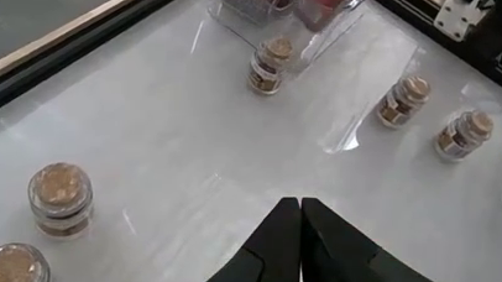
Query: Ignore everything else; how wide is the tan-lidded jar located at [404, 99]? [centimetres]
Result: ~4cm.
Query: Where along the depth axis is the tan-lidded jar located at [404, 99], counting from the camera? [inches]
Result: ~18in.
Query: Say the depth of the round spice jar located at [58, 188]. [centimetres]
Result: ~26cm.
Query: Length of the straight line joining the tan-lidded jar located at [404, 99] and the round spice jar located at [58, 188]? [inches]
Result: ~14in.
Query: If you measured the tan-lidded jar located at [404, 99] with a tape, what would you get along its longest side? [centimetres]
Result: ~7cm.
